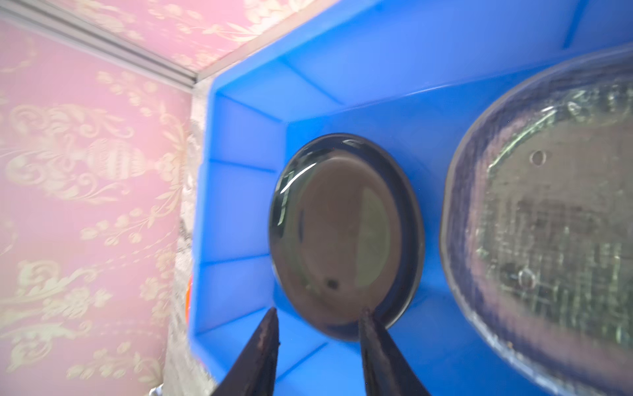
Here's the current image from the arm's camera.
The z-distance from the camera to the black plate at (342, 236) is 7 inches.
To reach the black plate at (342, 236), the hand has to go right.
